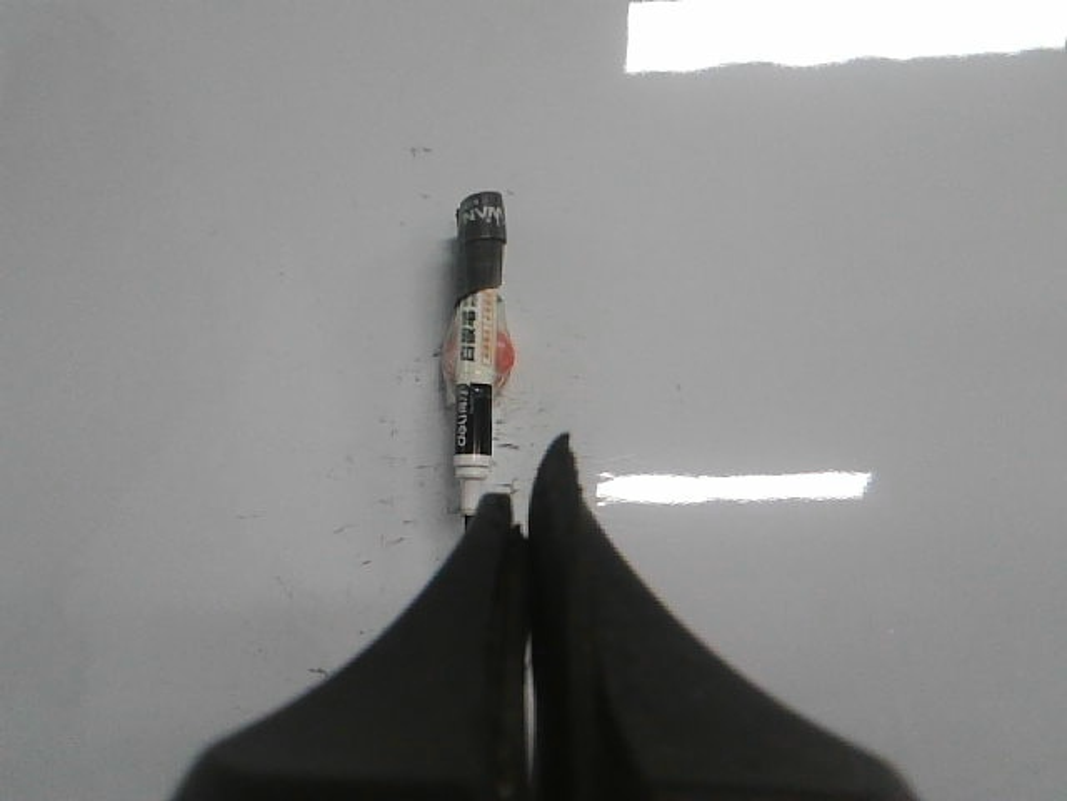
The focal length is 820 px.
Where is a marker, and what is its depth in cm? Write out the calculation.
Pixel: (475, 354)
Edge pixels: (442, 356), (512, 356)
Apparent size = 512 - 442 = 70 px
Real size ≈ 2.9 cm
Distance = focal length · real size / apparent size = 820 · 2.9 / 70 = 34.0 cm
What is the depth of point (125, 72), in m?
0.371
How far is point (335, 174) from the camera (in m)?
0.363
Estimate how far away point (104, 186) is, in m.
0.361
